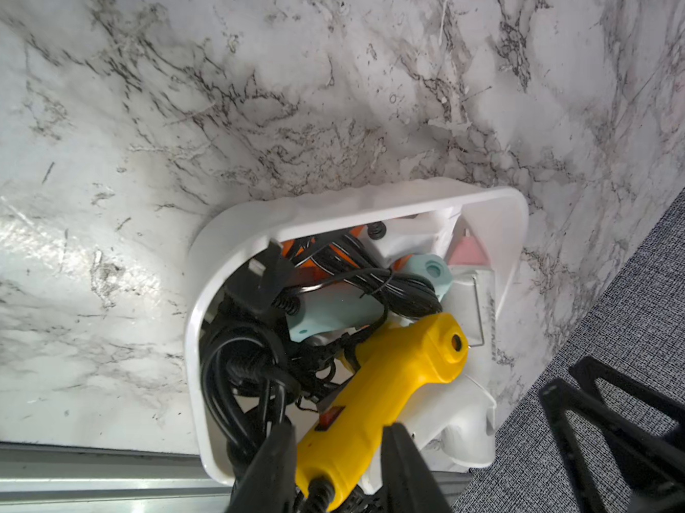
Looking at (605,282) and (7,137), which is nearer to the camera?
(7,137)

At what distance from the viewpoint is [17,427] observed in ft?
0.595

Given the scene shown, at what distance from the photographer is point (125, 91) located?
14.2 cm

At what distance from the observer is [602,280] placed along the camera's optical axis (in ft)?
2.056

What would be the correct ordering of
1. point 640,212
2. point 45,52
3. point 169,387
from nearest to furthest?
point 45,52 < point 169,387 < point 640,212

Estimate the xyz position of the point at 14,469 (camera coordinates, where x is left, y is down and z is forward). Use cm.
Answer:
(18.4, 11.1, 19.0)

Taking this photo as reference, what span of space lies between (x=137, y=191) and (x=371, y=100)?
0.140 meters

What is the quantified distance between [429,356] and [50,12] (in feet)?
0.685

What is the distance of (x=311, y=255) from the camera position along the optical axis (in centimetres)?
16.6

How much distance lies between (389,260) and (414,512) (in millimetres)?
147

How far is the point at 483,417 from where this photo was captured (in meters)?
0.232

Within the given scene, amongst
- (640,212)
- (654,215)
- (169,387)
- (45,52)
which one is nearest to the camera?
(45,52)

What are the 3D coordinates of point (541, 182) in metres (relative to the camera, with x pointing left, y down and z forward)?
(-0.209, -0.074, 0.365)

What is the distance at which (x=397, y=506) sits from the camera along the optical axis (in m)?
0.076

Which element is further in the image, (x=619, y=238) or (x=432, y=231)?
(x=619, y=238)

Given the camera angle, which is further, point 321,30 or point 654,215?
point 654,215

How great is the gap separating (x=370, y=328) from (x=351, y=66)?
5.55 inches

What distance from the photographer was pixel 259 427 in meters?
0.159

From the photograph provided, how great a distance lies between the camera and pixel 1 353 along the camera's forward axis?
0.161 m

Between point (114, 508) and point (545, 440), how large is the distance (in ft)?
2.334

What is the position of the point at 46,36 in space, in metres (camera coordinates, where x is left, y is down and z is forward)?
(0.110, -0.077, 0.122)

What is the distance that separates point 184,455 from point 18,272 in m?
0.177

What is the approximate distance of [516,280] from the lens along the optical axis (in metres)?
0.439
